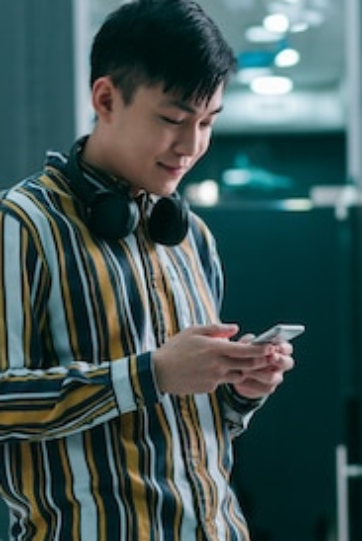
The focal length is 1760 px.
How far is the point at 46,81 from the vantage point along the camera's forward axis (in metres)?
5.92

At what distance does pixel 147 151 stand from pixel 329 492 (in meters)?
5.38

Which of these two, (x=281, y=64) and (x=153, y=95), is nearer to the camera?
(x=153, y=95)

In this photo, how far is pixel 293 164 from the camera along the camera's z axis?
6.10m

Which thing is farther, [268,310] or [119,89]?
[268,310]

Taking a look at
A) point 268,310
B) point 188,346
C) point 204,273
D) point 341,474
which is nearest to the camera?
point 188,346

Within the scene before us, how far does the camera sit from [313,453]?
23.8 feet

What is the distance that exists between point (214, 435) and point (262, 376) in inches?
5.8

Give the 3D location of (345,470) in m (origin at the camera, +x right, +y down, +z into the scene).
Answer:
(0.53, 0.65, 5.69)

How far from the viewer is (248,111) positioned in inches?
247

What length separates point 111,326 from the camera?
6.36 ft

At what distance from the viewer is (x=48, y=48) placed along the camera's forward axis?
5920mm

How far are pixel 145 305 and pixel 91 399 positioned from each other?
190 mm

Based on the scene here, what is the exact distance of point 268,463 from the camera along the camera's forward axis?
724 centimetres

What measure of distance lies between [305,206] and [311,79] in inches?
17.7

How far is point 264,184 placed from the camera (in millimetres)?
6201

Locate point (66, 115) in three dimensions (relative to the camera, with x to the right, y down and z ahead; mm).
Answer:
(-382, -517, 5908)

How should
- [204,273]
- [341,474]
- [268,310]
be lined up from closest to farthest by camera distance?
[204,273], [341,474], [268,310]

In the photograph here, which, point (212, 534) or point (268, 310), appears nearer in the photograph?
point (212, 534)

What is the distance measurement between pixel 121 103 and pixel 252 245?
4.76 metres

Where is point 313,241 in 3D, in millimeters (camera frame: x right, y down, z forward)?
(527, -114, 6982)

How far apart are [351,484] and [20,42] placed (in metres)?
1.86

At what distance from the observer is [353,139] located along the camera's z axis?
598 cm
